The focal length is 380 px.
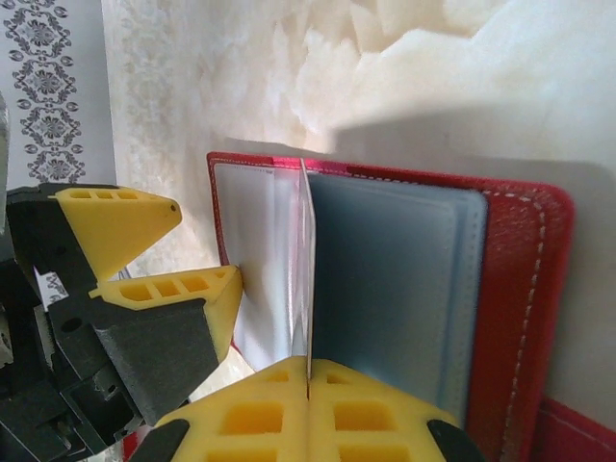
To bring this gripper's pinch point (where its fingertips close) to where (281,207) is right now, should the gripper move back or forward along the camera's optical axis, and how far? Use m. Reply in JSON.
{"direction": "forward", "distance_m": 0.043}

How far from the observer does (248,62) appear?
16.0 centimetres

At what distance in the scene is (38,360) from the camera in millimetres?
134

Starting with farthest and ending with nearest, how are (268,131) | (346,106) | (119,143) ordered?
1. (119,143)
2. (268,131)
3. (346,106)

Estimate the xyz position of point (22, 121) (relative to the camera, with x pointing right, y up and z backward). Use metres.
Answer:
(-0.386, 0.153, -0.506)

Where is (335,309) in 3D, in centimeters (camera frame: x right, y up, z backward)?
(0.8, -2.2, -11.4)

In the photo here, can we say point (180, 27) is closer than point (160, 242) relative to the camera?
Yes

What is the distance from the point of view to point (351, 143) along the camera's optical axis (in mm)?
112

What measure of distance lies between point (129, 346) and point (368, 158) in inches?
3.93

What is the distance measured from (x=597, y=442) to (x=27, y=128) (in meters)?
0.647

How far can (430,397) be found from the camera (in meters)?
0.089

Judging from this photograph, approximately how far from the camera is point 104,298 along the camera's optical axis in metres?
0.132

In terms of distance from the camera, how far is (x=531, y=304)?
6.9 centimetres

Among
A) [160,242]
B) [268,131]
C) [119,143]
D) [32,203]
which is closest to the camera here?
[268,131]

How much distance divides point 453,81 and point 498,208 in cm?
3.1

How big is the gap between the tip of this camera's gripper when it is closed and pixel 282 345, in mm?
58

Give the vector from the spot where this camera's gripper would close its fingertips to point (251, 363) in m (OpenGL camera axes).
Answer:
(-0.028, -0.027, -0.090)

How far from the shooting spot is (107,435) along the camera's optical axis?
14.4 centimetres

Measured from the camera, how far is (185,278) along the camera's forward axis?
15.7 cm

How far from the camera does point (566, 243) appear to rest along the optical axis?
65 mm

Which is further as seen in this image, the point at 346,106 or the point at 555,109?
the point at 346,106

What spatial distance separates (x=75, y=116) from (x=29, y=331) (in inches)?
19.42

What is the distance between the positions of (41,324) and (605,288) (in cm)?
18.0

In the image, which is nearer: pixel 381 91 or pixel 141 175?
pixel 381 91

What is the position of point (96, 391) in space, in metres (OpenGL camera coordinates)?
(-0.075, -0.055, -0.132)

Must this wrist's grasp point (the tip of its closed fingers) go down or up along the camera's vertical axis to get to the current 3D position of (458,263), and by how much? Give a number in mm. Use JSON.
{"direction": "up", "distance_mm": 30}
